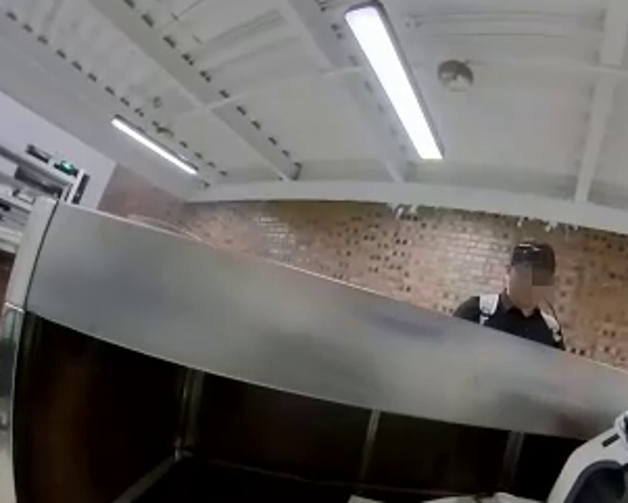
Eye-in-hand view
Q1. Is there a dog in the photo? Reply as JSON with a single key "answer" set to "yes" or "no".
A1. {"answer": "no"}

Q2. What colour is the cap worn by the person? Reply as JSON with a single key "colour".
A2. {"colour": "black"}

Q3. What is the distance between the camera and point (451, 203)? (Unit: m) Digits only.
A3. 2.38

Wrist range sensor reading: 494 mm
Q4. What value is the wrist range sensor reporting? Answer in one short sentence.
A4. The wrist range sensor reads 494 mm.

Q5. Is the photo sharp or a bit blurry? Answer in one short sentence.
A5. The photo is a bit blurry, with little fine detail.

